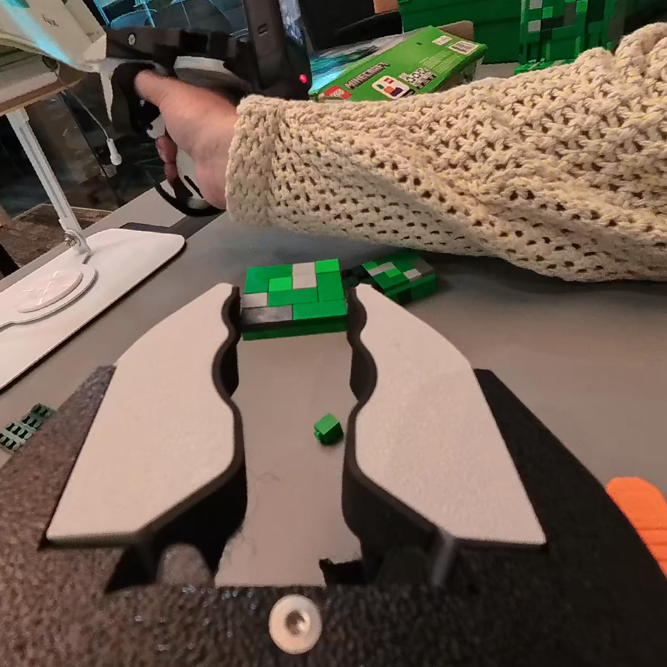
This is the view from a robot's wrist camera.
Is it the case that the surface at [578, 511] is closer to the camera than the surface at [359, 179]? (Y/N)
Y

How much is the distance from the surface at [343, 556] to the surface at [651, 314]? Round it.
18 centimeters

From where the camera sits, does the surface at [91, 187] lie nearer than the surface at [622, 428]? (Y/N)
N

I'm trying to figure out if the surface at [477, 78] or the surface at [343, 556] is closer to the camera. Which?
the surface at [343, 556]

